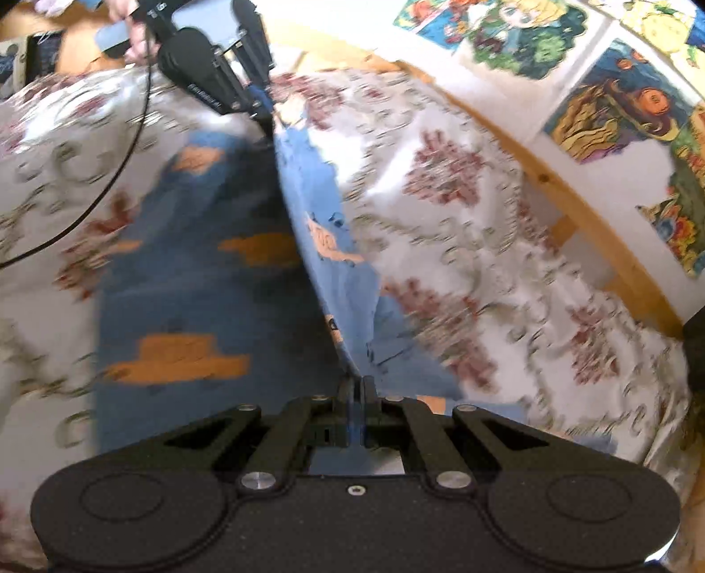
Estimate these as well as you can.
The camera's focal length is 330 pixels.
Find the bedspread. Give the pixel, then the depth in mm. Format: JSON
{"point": [486, 246], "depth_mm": 472}
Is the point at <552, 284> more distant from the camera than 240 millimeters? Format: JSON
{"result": true}
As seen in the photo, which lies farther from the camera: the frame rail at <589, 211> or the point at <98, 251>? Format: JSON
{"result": "frame rail at <589, 211>"}
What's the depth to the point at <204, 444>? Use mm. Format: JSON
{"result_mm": 67}
